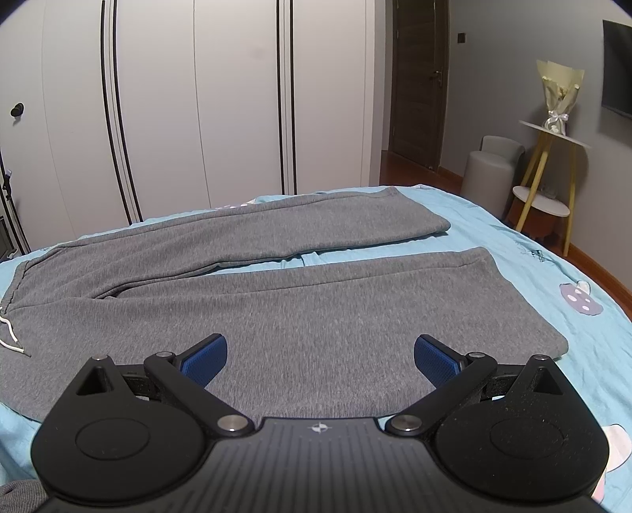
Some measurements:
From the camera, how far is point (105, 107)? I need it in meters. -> It's 0.981 m away.
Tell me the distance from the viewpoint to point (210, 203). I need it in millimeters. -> Estimated at 1447 mm.
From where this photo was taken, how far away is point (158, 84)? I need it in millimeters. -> Its depth is about 1023 mm.
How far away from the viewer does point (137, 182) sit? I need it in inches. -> 49.3 in from the camera.
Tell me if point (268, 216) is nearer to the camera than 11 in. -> No
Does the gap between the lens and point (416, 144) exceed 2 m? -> Yes
